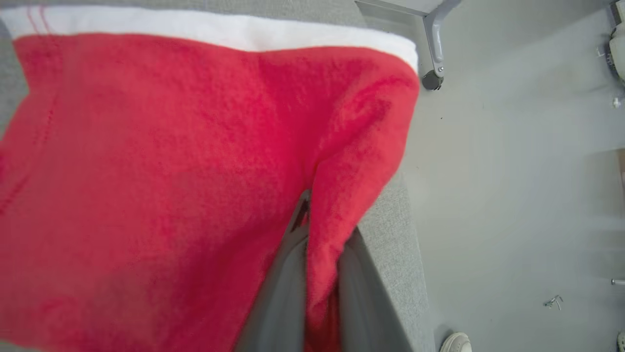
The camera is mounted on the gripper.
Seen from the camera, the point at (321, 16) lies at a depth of 179 millimeters.
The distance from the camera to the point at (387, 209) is 180 millimeters.
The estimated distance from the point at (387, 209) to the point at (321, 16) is 153 millimeters.
